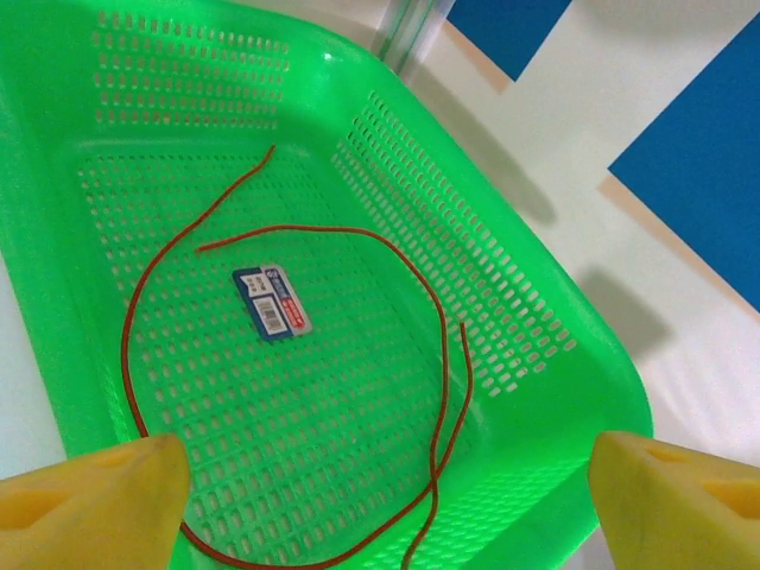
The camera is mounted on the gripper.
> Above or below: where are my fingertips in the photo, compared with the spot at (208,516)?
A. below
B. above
B.
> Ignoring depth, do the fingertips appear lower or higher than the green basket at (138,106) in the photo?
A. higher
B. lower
B.
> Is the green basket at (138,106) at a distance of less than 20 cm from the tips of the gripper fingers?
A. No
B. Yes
A.
